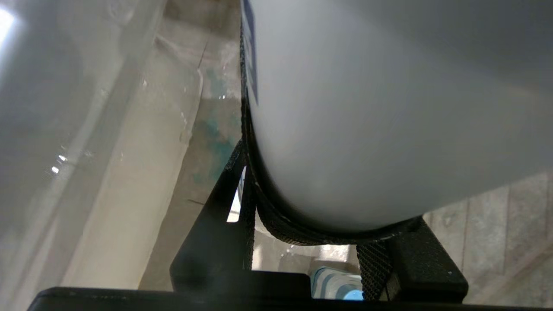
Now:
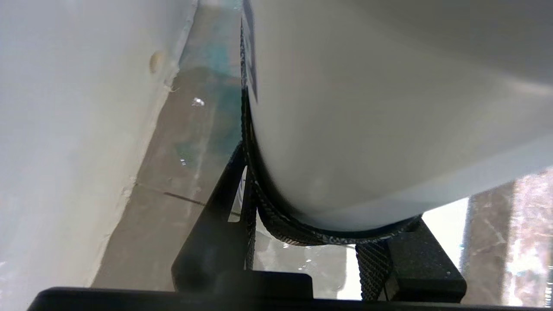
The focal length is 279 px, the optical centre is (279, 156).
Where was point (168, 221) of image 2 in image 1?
[190, 215]
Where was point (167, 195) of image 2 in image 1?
[189, 201]
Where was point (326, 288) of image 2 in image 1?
[274, 247]
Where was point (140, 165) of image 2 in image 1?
[174, 186]
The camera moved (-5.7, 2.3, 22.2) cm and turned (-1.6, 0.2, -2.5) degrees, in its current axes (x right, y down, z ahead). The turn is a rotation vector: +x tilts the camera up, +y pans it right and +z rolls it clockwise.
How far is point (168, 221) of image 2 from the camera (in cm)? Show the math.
Match in image 1: (190, 215)
Lens distortion: small
Corrected for the turn = (190, 215) rotated by (1.6, -0.2, 2.5) degrees = (187, 203)
Shift in x = 187 − 168 = 19 px
Pixels from centre = 187 − 279 = -92 px
Depth = (focal length × move right − pixels from centre × move ahead) / shift = (279 × (-5.7) − (-92) × 22.2) / 19 = (-1590.3 − (-2042.4)) / 19 = 452.1 / 19 = 23.8 cm
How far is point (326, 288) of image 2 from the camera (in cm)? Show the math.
Match in image 1: (274, 247)
Lens distortion: small
Corrected for the turn = (274, 247) rotated by (1.6, -0.2, 2.5) degrees = (269, 238)
Shift in x = 269 − 326 = -57 px
Pixels from centre = 269 − 279 = -10 px
Depth = (focal length × move right − pixels from centre × move ahead) / shift = (279 × (-5.7) − (-10) × 22.2) / (-57) = (-1590.3 − (-222)) / (-57) = -1368.3 / (-57) = 24.0 cm
